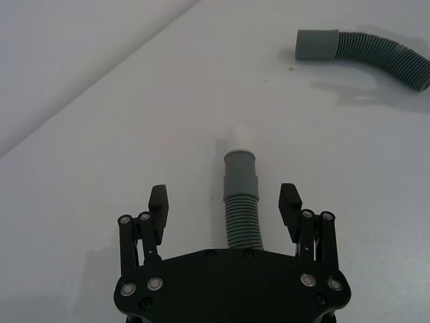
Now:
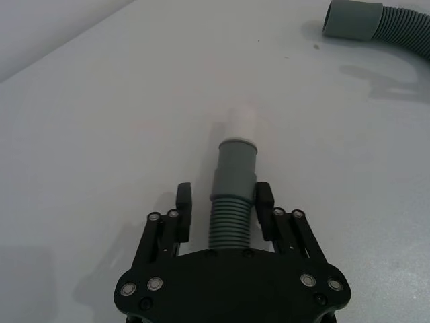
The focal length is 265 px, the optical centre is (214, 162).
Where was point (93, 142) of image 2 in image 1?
[115, 167]
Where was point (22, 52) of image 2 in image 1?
[50, 101]
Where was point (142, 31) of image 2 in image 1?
[145, 73]
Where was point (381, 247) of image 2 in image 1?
[353, 226]
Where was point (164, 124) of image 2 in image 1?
[170, 146]
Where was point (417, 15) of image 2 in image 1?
[367, 36]
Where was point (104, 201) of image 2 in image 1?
[128, 213]
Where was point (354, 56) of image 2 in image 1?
[323, 73]
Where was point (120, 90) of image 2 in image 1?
[132, 123]
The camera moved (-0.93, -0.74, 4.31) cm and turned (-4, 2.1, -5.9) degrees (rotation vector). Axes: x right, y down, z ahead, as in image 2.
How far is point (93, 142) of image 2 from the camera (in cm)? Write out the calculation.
Same point in image 1: (115, 167)
Lens distortion: small
Corrected for the turn = (115, 167) rotated by (4, -2.1, 5.9) degrees = (104, 138)
Disparity in x = 104 - 93 = 11 px
Pixels from centre = 104 - 214 = -110 px
Depth = (focal length * move right - pixels from centre * move ahead) / disparity = (265 * (-0.93) - (-110) * 4.31) / 11 = (-246.45 - (-474.1)) / 11 = 227.65 / 11 = 20.7 cm
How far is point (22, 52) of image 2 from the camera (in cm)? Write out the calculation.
Same point in image 1: (50, 101)
Lens distortion: small
Corrected for the turn = (50, 101) rotated by (4, -2.1, 5.9) degrees = (41, 62)
Disparity in x = 41 - 22 = 19 px
Pixels from centre = 41 - 214 = -173 px
Depth = (focal length * move right - pixels from centre * move ahead) / disparity = (265 * (-0.93) - (-173) * 4.31) / 19 = (-246.45 - (-745.63)) / 19 = 499.18 / 19 = 26.3 cm
